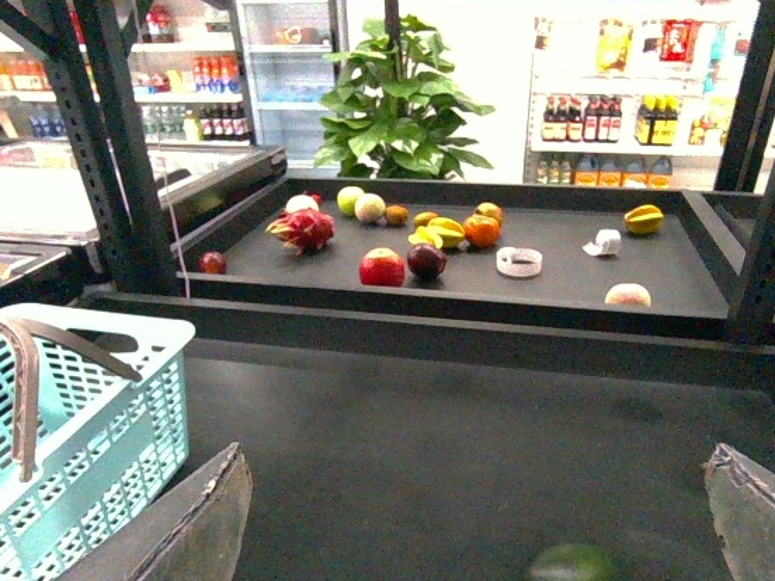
[request] Question for the scene: gripper goes 60 centimeters ahead in its facing direction — is the basket handle @ 18,331 still beyond it? (Y/N)
[reply] N
[request] I need to center on the basket handle @ 18,331. Shift left or right?
[reply] left
